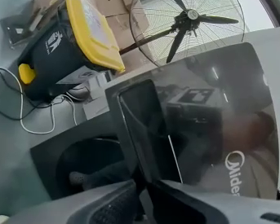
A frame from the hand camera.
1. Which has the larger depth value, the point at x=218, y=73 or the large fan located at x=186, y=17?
large fan located at x=186, y=17
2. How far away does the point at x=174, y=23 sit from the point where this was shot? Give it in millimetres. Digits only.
728
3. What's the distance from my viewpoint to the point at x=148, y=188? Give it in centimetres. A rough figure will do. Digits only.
10
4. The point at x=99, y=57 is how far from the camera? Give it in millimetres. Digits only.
517
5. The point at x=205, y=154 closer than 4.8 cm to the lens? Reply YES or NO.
NO.
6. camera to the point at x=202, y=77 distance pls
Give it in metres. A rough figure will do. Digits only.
0.12
